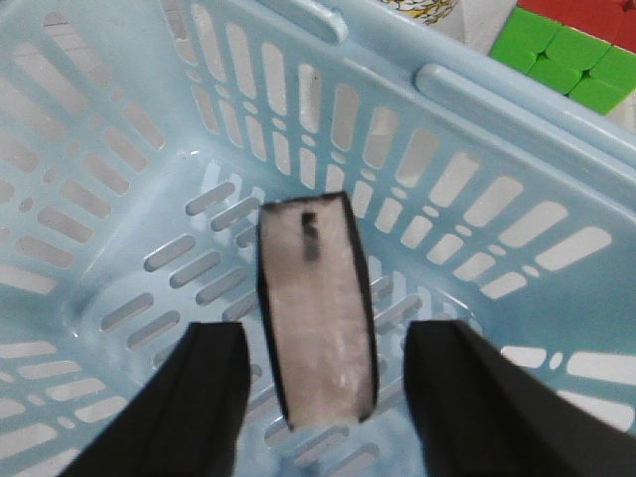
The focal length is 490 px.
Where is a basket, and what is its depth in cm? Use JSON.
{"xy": [130, 198], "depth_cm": 33.4}
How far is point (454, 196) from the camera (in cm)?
23.3
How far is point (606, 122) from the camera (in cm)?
16.7
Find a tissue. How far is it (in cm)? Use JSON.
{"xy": [315, 318], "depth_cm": 12.1}
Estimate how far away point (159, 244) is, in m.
0.34
